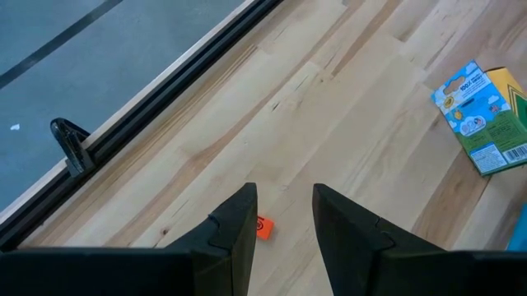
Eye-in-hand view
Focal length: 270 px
1. Based on this wrist cam shot, is the orange eraser near (264, 223) left of where the TCP is now?
a. Yes
b. No
a. Yes
2. Robot, is the black frame rail near (34, 212) under 0.15m from your finger tips?
a. Yes
b. No
b. No
3. The orange eraser near (264, 223) — depth?
a. 1.01m
b. 0.55m
c. 1.87m
d. 0.30m
d. 0.30m
